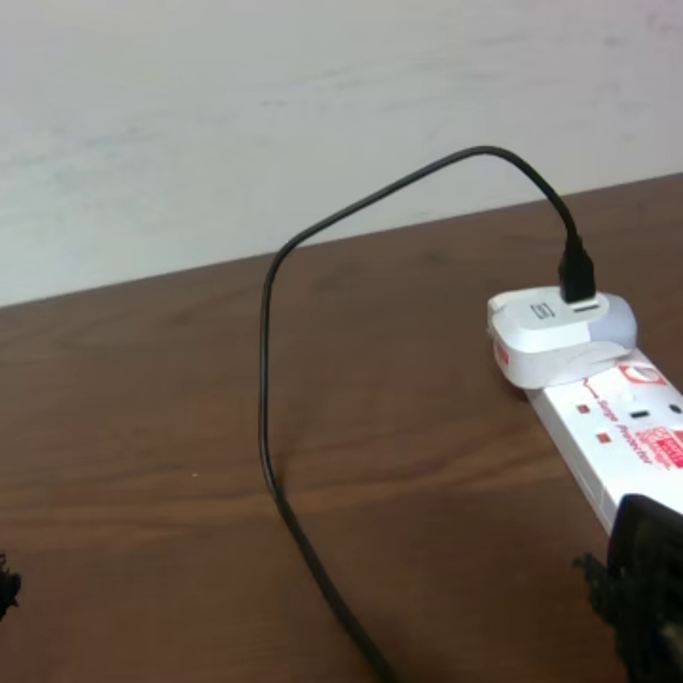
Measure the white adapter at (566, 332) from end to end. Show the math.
True size ≈ 7.1 cm
Endpoints: (494, 345), (634, 321)
Size in pixels = sqrt((634 - 494)^2 + (345 - 321)^2) = 142 px
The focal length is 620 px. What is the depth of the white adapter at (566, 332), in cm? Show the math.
Distance = focal length * true size / size in pixels = 620 * 7.1 / 142 = 31.0 cm
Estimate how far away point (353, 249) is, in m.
0.581
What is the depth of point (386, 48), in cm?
52.9
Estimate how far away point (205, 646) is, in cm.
26.8
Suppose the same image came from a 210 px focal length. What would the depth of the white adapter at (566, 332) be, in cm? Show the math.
Distance = focal length * true size / size in pixels = 210 * 7.1 / 142 = 10.5 cm
